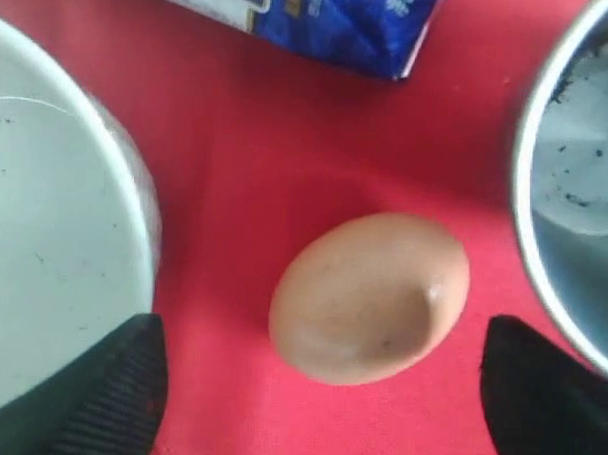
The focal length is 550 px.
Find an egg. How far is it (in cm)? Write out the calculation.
Location: (369, 296)
Edges: (280, 355), (460, 242)
Apparent size = sqrt((460 - 280)^2 + (355 - 242)^2) = 213 px
True size ≈ 5.8 cm
Depth = focal length * true size / apparent size = 550 * 5.8 / 213 = 15.0 cm
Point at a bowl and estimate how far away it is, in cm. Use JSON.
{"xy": [35, 234], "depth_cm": 18.3}
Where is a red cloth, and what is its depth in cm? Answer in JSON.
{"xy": [302, 123], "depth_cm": 16.5}
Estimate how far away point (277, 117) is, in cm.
16.6
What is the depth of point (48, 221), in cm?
18.2
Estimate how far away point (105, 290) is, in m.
0.18
